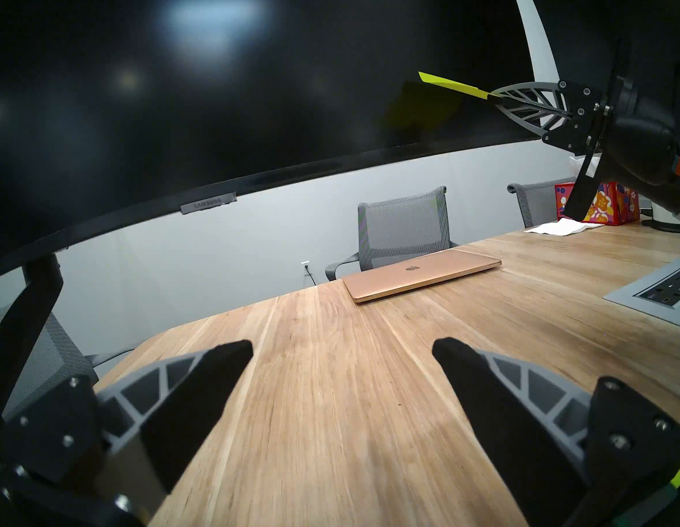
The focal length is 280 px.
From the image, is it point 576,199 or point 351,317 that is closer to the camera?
point 576,199

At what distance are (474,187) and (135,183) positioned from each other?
9.380 ft

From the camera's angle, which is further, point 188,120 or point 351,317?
point 351,317

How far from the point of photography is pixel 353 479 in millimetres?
179

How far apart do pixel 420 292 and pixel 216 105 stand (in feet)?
1.386

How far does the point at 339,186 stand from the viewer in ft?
8.085

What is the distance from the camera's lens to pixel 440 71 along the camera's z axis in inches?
10.74

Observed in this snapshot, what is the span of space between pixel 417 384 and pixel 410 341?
0.281 feet

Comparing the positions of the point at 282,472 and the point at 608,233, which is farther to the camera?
the point at 608,233

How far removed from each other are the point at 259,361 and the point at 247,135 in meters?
0.295

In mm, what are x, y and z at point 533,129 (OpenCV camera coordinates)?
(157, -111, 207)

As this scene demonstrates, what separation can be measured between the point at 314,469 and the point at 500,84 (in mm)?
435

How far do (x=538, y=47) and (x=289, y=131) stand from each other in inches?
146.27

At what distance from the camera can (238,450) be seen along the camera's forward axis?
227 millimetres

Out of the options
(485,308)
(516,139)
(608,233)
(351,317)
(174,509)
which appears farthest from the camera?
(608,233)

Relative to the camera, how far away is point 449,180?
100.19 inches

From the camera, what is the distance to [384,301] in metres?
0.507

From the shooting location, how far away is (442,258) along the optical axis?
0.656m

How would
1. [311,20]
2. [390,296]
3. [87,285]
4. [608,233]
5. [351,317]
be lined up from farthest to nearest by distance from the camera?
1. [87,285]
2. [608,233]
3. [390,296]
4. [351,317]
5. [311,20]

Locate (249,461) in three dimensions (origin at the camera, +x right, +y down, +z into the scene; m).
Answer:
(-0.075, 0.164, 0.212)

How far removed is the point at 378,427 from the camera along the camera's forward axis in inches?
8.78

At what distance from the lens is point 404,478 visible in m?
0.170

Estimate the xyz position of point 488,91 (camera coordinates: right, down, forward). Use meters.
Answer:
(0.170, -0.199, 0.295)
